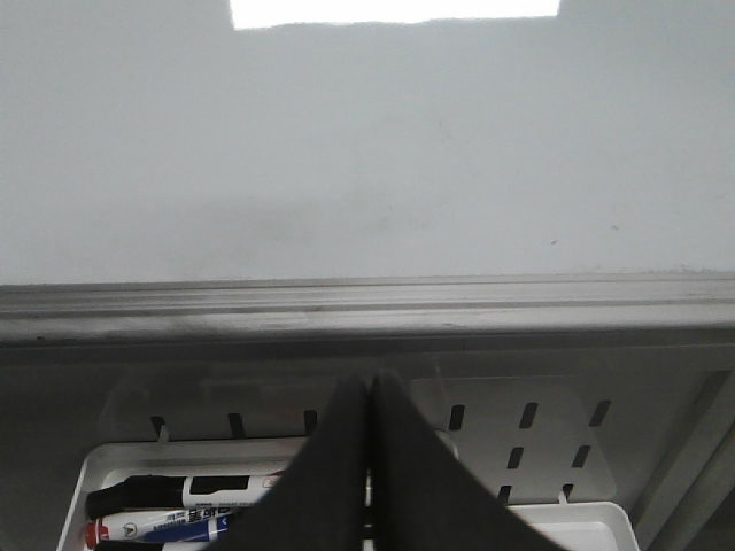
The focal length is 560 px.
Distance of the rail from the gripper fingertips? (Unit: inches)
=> 3.2 in
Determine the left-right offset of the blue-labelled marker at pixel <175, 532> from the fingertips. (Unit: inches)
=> 3.8 in to the left
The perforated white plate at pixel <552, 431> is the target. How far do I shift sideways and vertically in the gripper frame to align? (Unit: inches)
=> 4.1 in to the right, 5.1 in down
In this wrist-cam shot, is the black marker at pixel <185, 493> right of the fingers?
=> no
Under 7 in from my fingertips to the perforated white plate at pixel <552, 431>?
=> no
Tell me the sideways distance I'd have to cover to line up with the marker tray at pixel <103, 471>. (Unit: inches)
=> 5.6 in to the left
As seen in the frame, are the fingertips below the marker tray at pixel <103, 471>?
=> no
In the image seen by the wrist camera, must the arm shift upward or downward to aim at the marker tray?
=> down
